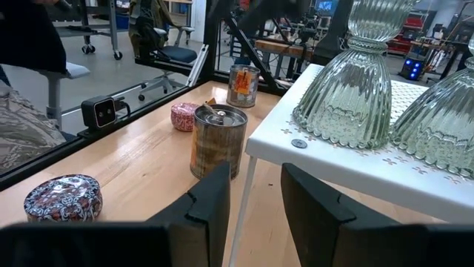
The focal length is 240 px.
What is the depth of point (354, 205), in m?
0.07
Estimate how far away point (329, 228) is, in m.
0.06
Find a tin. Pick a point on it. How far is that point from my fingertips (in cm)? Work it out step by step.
Where the fingertips would meet: pixel (260, 174), depth ≈ 10.9 cm
Tin: pixel (244, 74), depth ≈ 56.3 cm
Forward = object depth - fingertip depth = 56.3 - 10.9 = 45.4 cm
Right of the fingertips ≈ 0.8 cm
Down from the fingertips ≈ -15.6 cm
Straight-line distance = √(forward² + right² + down²) = √(45.4² + 0.8² + (-15.6)²) = 48.0 cm
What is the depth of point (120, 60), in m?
3.73
